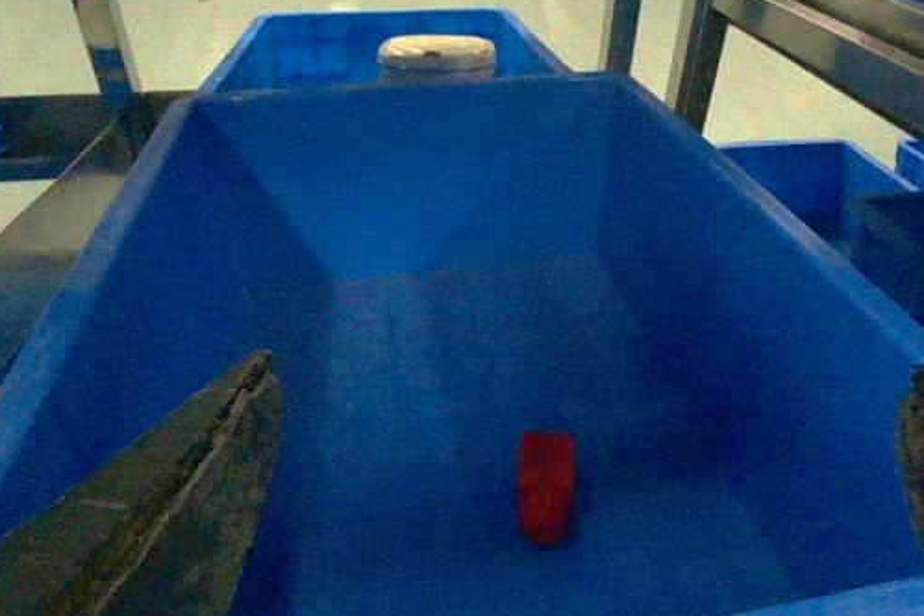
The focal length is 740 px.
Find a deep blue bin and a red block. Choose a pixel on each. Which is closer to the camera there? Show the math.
Deep blue bin: pixel (465, 265), depth ≈ 65.6 cm
Red block: pixel (543, 454), depth ≈ 41.5 cm
Compare the depths: 41.5 < 65.6
Closer: red block
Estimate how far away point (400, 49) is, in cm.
84.5
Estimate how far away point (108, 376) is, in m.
0.32
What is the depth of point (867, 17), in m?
0.72
